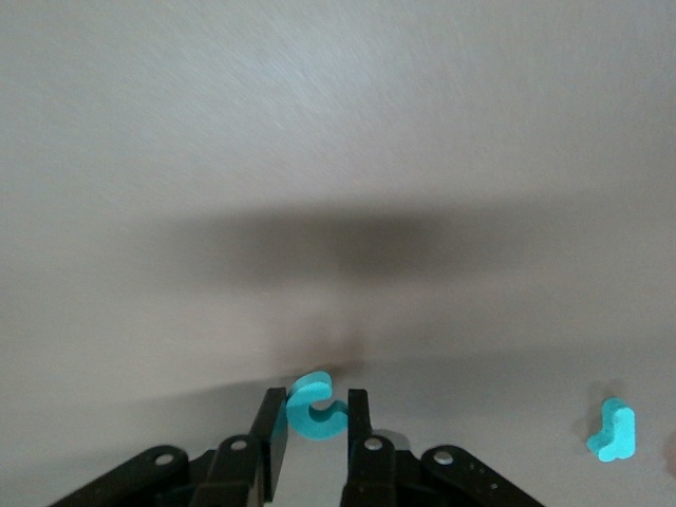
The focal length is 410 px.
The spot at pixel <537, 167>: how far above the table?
0.0 cm.
